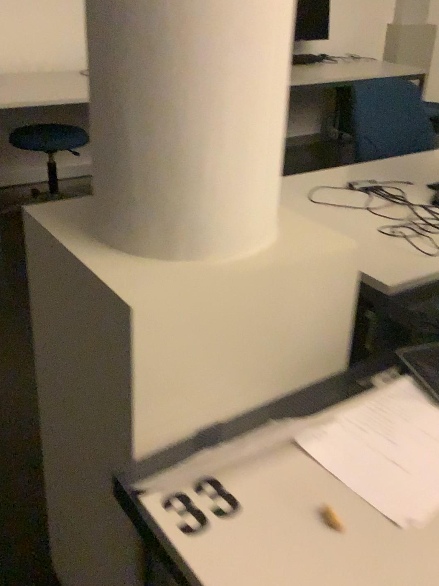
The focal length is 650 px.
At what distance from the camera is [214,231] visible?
1.06 m

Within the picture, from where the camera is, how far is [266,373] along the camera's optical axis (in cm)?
117

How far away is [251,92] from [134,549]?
82 cm

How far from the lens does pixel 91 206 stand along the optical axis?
1.18 metres

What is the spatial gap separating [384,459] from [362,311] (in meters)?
0.72

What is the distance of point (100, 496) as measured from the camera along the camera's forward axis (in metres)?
1.26

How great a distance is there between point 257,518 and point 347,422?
10.2 inches

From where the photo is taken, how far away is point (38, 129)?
3429mm

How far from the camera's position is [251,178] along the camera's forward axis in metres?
1.06

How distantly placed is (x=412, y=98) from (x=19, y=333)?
1901mm

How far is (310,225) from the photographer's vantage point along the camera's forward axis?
1238 millimetres

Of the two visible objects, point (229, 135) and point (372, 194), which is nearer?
point (229, 135)

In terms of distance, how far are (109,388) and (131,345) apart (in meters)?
0.14

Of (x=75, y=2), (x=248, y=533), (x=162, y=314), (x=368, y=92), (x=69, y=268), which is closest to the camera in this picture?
(x=248, y=533)

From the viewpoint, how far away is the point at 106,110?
102cm

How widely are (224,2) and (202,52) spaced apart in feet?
0.24

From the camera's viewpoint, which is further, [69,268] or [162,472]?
[69,268]

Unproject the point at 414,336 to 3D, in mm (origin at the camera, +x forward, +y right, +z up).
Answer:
(1583, 472, -104)

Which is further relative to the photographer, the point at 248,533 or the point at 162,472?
the point at 162,472

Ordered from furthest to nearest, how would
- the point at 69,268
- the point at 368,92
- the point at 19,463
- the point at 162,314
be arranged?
the point at 368,92, the point at 19,463, the point at 69,268, the point at 162,314

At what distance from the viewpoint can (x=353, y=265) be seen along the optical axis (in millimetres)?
1402

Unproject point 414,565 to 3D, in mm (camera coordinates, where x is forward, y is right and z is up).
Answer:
(857, 249, -345)

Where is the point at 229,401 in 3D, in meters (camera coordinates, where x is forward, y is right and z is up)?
(1.14, 0.02, -0.18)
